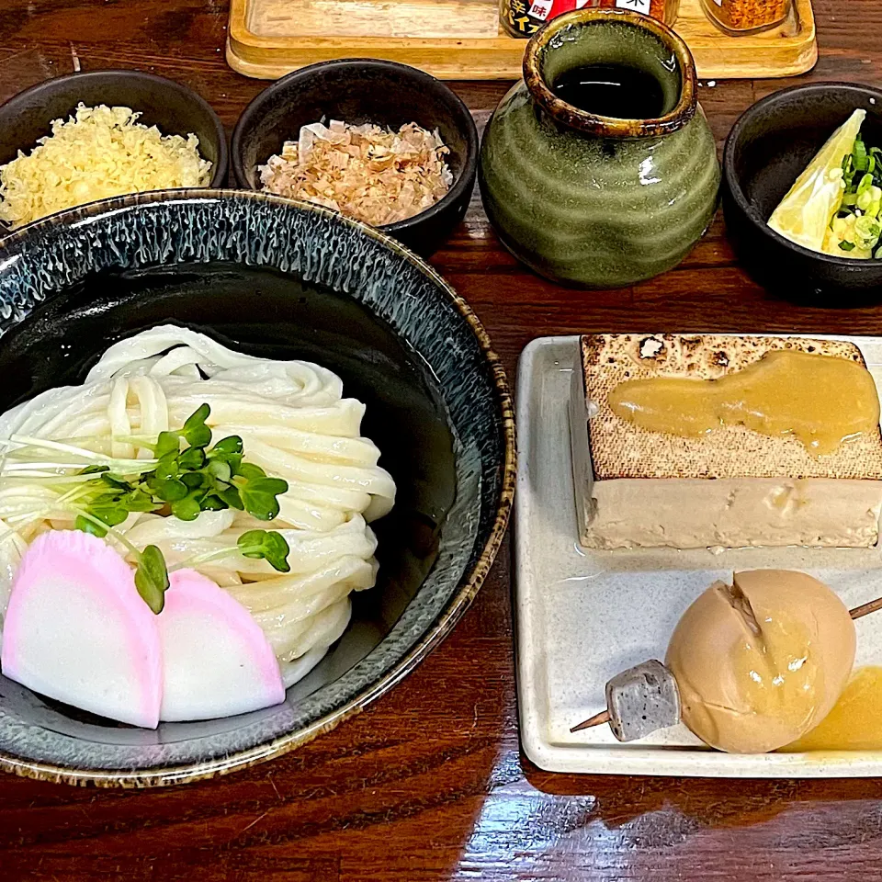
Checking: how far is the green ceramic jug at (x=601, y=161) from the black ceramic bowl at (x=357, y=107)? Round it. ~12 centimeters
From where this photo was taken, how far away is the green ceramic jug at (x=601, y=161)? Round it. ~54 centimeters
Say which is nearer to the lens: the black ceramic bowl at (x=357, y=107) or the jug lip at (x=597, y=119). The jug lip
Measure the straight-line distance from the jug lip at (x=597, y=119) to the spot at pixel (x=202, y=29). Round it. ~22 centimeters
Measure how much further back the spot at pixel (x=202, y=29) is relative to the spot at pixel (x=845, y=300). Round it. ~9 centimeters
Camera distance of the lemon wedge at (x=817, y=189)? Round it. ~58 centimeters
